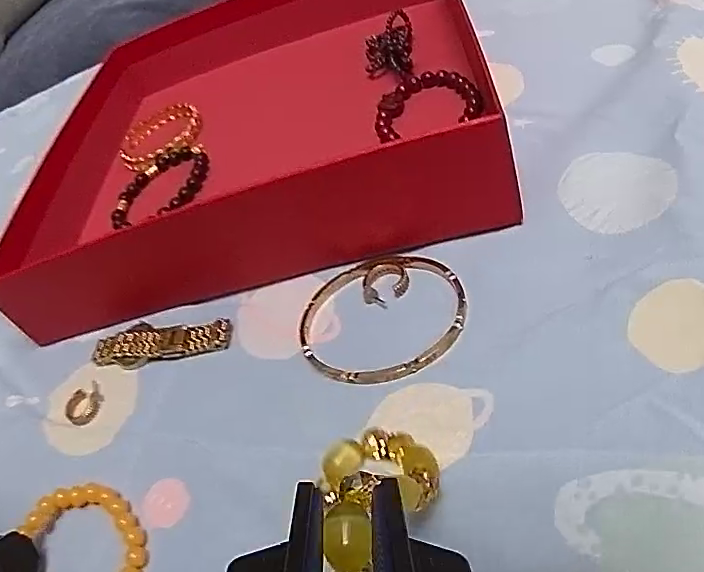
Point (533, 467) vs point (32, 25), which is nearer the lens?
Answer: Point (533, 467)
Which object, point (686, 469) or point (35, 266), has more distance to the camera?
Answer: Point (35, 266)
What's the range from the camera to point (80, 263)?
Answer: Around 24 centimetres
What's the distance from my viewpoint to point (649, 78)?
Answer: Around 26 centimetres
Where along the depth axis is point (342, 51), counting from the camera?
Answer: Around 38 centimetres
